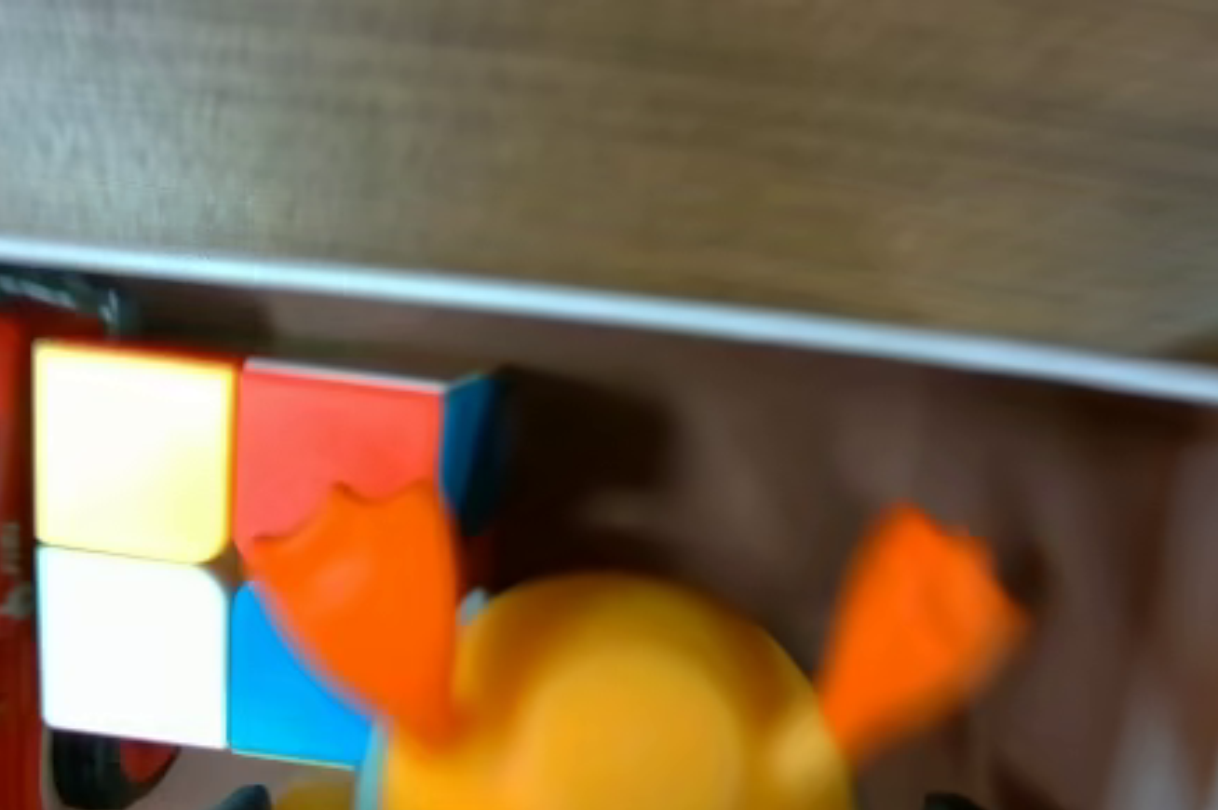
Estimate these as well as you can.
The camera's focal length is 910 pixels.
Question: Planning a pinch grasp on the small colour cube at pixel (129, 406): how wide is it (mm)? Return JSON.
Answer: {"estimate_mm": 24}

